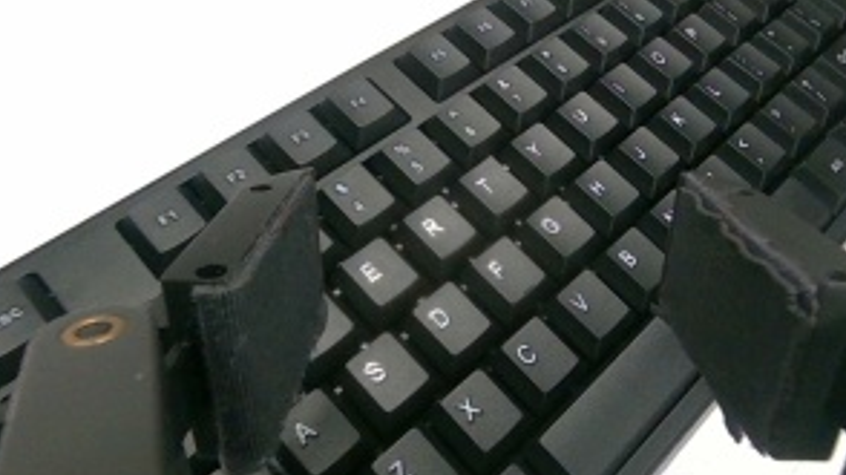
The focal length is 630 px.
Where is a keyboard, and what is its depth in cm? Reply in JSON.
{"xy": [763, 59], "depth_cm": 19.3}
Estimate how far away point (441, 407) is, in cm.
13.0
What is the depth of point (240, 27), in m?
0.199
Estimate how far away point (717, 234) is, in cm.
7.8
